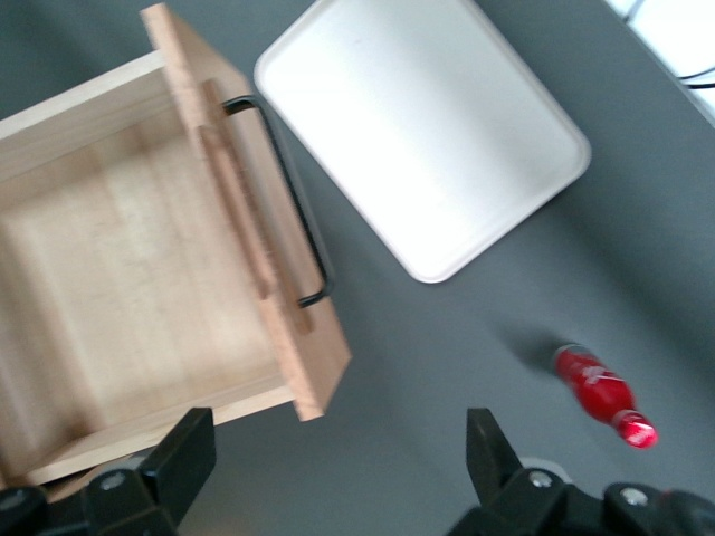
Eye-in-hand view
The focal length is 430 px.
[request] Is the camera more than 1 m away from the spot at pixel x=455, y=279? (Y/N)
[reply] N
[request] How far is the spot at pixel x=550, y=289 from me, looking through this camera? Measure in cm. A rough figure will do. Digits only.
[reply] 56
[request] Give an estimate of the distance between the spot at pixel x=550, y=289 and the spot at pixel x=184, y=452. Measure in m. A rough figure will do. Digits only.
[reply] 0.53
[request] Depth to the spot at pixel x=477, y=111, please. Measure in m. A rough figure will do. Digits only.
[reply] 0.55
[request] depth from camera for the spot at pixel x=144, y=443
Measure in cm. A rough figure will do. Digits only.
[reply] 36
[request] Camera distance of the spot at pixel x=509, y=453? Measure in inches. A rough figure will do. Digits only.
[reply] 4
